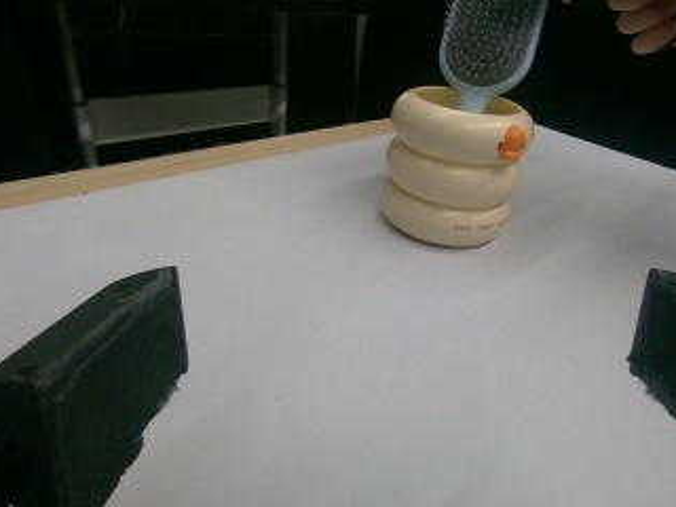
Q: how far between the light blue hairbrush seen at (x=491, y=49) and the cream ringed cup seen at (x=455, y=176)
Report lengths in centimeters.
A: About 9.5cm
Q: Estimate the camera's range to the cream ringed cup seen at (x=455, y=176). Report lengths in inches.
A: About 12.1in
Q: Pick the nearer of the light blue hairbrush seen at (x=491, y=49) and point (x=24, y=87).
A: The light blue hairbrush seen at (x=491, y=49)
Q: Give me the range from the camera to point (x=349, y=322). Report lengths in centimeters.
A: About 26.5cm
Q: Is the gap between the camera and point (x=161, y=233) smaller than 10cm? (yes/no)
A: No
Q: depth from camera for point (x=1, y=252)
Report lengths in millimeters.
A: About 292mm
